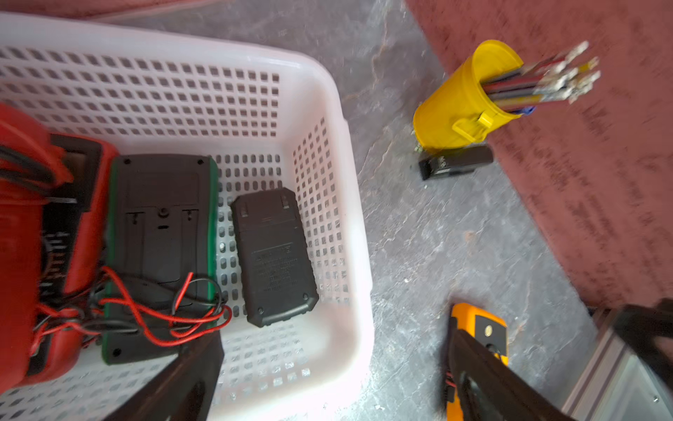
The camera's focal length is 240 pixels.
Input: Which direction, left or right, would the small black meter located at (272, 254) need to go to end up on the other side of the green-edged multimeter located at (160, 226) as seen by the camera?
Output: left
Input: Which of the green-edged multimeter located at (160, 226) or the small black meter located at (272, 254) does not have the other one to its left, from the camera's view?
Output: the green-edged multimeter
